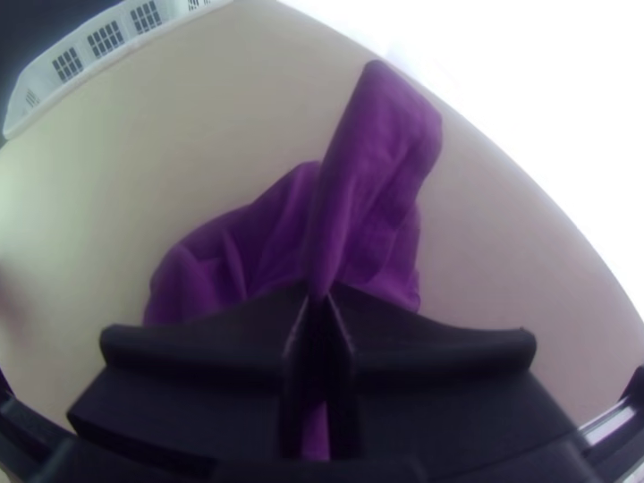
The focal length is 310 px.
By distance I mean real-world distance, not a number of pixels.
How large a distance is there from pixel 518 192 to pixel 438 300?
6.20 inches

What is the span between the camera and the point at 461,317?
235mm

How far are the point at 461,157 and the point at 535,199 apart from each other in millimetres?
100

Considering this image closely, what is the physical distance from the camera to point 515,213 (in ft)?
0.894

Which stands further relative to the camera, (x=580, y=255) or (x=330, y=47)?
(x=330, y=47)

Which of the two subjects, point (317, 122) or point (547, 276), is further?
point (317, 122)

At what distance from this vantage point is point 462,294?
0.242m

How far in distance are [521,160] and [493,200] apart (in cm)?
10.1

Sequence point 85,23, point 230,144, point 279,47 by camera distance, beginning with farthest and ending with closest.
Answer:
point 85,23 > point 279,47 > point 230,144

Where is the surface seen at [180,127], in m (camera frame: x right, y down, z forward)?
(-0.165, -0.128, 0.310)

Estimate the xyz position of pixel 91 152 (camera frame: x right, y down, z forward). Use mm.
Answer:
(-295, -103, 299)

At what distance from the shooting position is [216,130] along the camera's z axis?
12.09 inches

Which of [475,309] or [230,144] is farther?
[230,144]

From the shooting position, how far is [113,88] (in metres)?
0.347

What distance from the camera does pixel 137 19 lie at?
1.906 ft

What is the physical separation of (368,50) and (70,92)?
20.16 inches

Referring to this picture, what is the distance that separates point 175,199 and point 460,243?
10.68 inches

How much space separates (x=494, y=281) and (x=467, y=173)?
0.115 meters

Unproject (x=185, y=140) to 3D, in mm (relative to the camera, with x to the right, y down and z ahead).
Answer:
(-151, -108, 302)

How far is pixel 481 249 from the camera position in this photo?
0.847ft

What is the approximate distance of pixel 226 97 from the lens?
329 mm

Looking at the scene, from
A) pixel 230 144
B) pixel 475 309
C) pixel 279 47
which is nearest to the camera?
pixel 475 309

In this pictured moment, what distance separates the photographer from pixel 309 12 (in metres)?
0.427
